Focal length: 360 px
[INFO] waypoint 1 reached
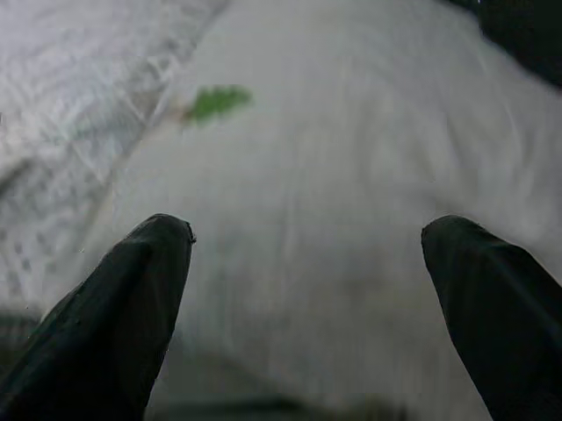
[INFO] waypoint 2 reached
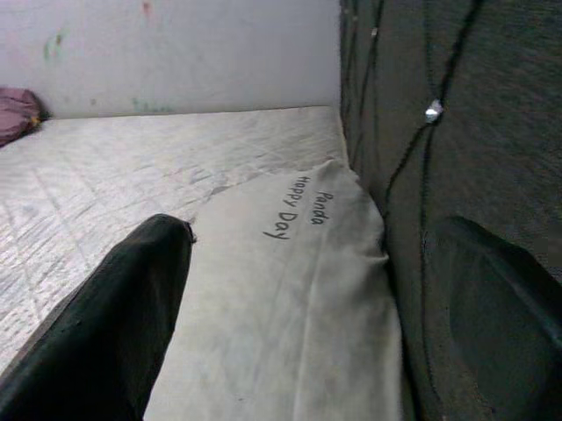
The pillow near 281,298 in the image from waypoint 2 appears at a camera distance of 35.1 cm.
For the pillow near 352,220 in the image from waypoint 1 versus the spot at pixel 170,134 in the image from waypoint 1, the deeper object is the spot at pixel 170,134 in the image from waypoint 1.
